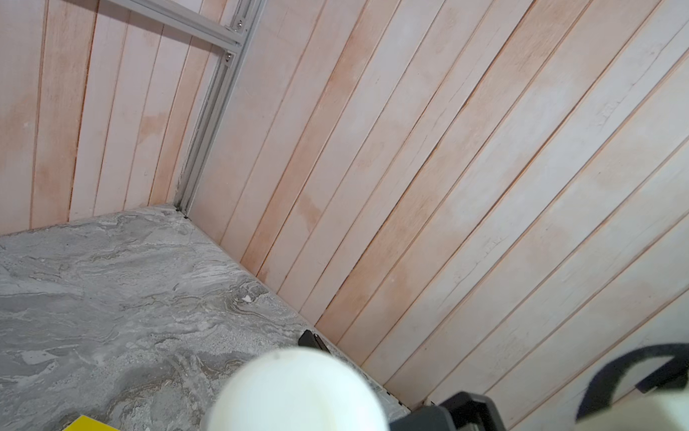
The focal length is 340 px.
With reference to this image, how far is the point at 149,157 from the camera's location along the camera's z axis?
2.232 feet

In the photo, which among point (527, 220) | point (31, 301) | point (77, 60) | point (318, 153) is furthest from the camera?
point (318, 153)

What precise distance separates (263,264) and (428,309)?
390mm

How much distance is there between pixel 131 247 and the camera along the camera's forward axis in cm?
58.7

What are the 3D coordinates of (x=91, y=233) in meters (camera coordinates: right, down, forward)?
(-0.468, 0.028, 0.555)

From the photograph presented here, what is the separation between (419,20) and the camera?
2.131 ft

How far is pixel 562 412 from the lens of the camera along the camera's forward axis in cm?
67.8

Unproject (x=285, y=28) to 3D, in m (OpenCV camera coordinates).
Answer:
(-0.125, -0.350, 0.709)

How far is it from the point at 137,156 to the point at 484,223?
690mm

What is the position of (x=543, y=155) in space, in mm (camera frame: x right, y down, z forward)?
(320, -88, 631)

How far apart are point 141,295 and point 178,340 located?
10.3 cm

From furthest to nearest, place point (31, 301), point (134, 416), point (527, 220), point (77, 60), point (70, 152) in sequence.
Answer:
point (527, 220) > point (70, 152) > point (77, 60) > point (31, 301) > point (134, 416)

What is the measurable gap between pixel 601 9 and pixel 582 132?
15.9 cm

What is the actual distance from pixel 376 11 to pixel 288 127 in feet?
0.830

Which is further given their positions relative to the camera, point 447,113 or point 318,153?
point 318,153

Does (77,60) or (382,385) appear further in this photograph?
(382,385)

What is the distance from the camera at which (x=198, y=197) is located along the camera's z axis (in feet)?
2.722

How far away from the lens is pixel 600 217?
2.034ft

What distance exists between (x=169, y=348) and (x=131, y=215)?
0.332 meters

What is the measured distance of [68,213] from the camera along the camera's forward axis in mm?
554

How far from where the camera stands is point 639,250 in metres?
0.610

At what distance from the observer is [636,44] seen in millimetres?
583
